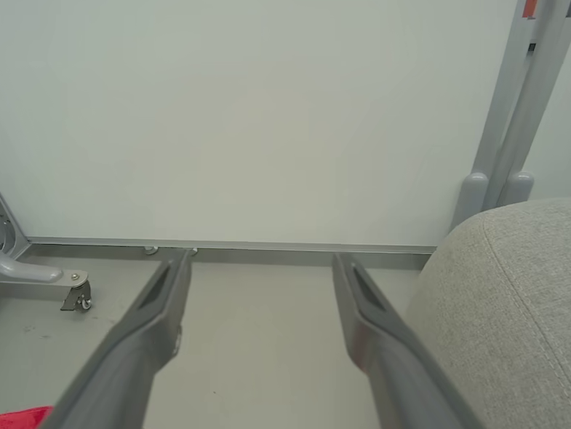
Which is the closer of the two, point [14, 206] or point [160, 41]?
Point [160, 41]
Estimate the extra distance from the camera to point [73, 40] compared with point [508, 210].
About 16 centimetres
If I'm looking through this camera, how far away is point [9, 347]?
About 63 centimetres
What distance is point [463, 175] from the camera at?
About 63 centimetres
